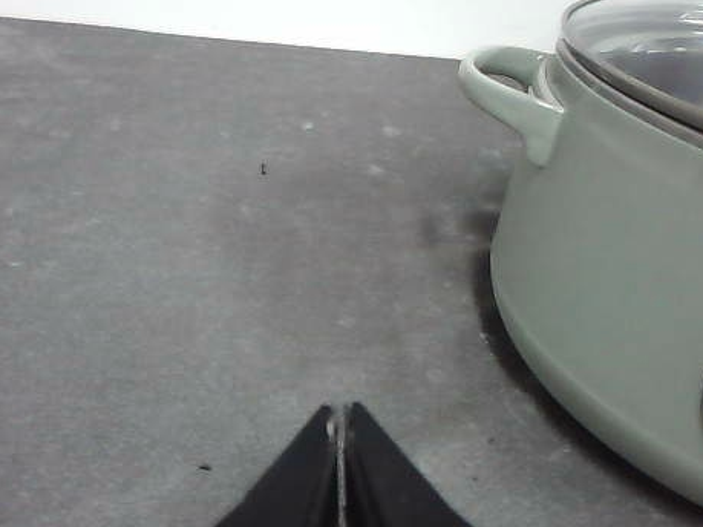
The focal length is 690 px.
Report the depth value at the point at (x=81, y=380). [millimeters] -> 291 mm
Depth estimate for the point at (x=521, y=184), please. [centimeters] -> 30 cm
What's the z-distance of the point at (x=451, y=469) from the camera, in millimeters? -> 269 mm
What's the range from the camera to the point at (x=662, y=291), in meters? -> 0.22 m
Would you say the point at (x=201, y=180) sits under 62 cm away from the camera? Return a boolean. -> true
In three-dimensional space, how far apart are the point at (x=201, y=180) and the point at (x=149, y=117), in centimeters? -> 11 cm
